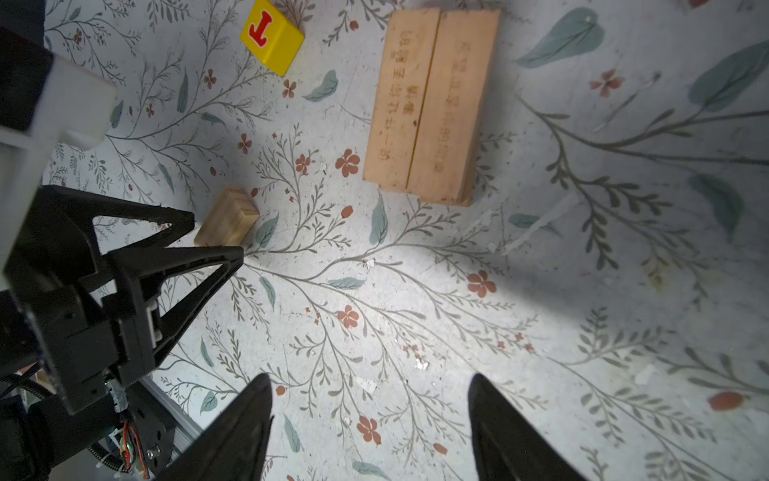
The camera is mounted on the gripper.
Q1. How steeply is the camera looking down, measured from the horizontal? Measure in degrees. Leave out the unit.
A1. 67

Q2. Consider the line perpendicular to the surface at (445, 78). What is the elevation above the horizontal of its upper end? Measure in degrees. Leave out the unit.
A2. 89

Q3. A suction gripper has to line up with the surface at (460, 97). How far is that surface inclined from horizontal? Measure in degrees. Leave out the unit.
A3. 0

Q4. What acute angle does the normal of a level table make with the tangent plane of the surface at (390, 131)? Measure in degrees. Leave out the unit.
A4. 89

